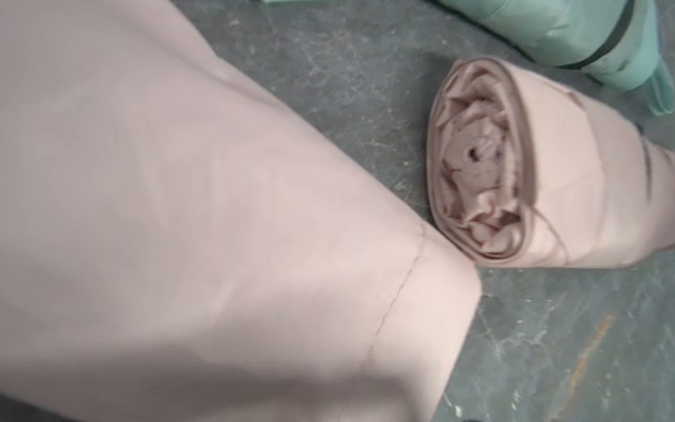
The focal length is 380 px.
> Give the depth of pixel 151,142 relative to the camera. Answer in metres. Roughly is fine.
0.09
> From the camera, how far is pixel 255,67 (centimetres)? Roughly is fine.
13
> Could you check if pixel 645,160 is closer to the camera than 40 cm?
yes
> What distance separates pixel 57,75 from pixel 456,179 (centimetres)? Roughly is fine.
12
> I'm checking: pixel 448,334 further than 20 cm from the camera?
no
